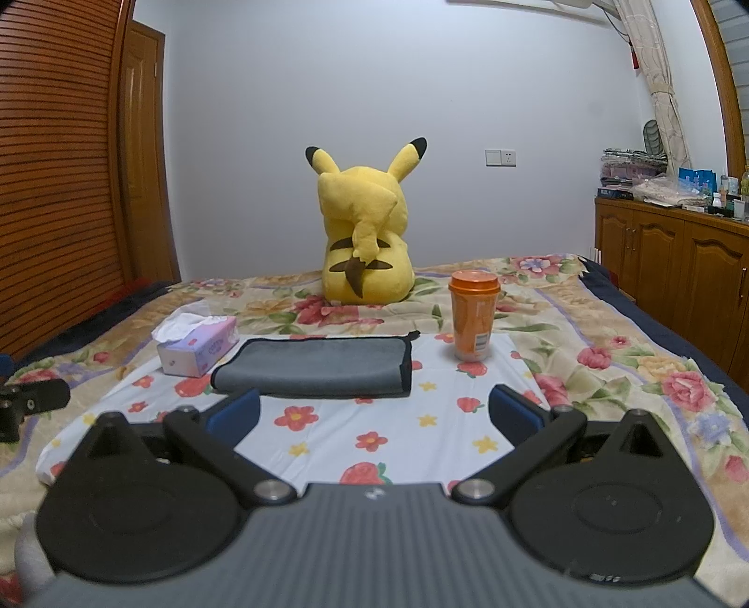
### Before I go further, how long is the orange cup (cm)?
roughly 15 cm

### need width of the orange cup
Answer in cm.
roughly 7 cm

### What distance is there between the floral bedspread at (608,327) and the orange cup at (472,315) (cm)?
roughly 39 cm

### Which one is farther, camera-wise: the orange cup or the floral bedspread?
the floral bedspread

